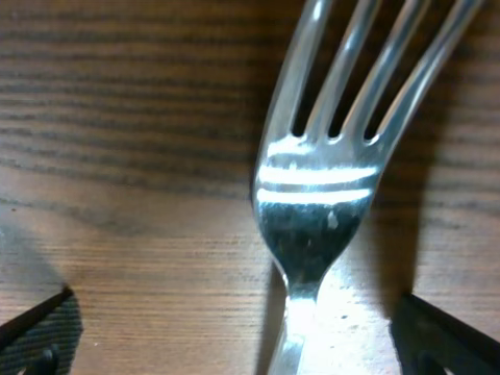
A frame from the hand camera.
> Give the end-effector-frame move to the slim metal utensil seen at (319, 171), all three parts.
Right: 1.8 cm, up: 4.5 cm, back: 0.8 cm.
